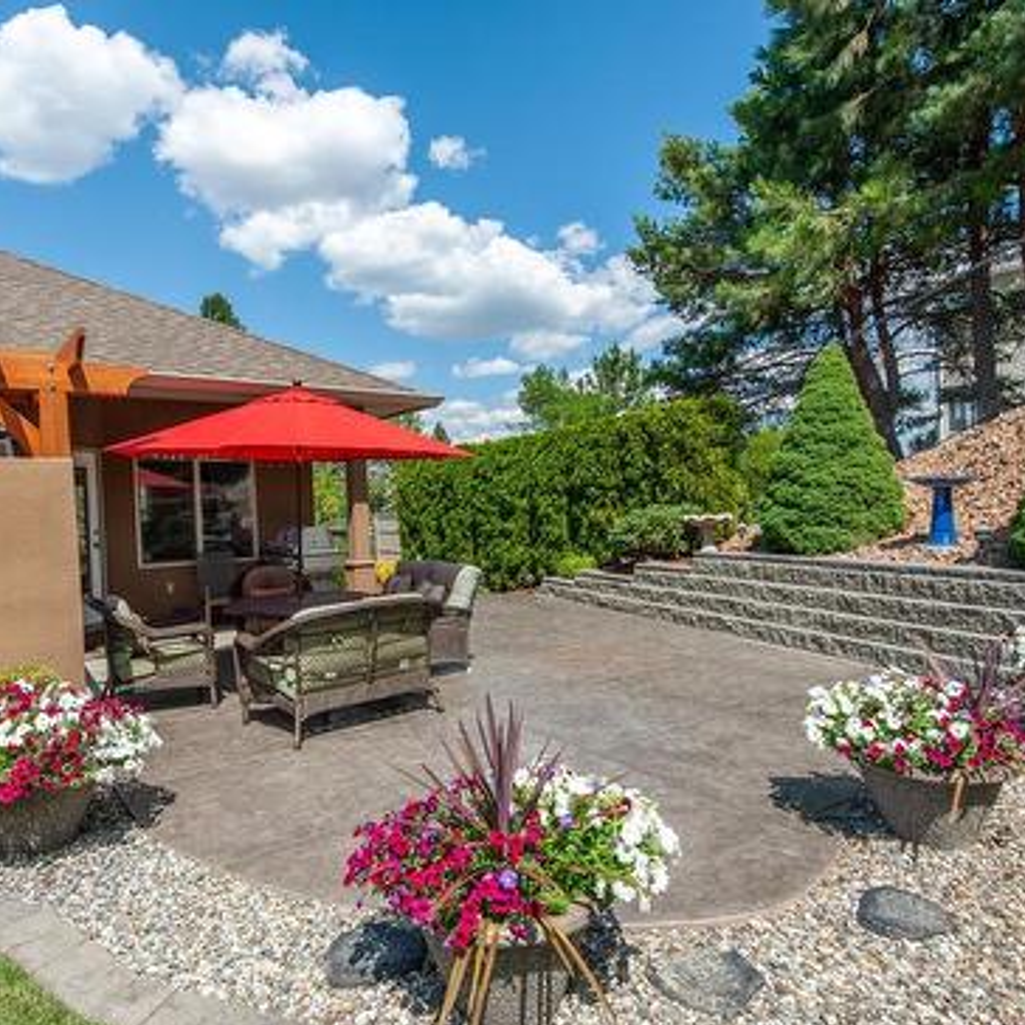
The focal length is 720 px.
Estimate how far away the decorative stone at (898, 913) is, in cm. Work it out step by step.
Edge pixels: (857, 903), (952, 926)
Real size ≈ 39.5 cm
Size in the image = √((952 - 857)² + (926 - 903)²) = 98 px
Distance from the camera = focal length × real size / size in the image = 720 × 39.5 / 98 = 290.2 cm
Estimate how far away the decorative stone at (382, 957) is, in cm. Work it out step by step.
Edge pixels: (324, 965), (426, 940)
Real size ≈ 39.8 cm
Size in the image = √((426 - 324)² + (965 - 940)²) = 105 px
Distance from the camera = focal length × real size / size in the image = 720 × 39.8 / 105 = 272.9 cm
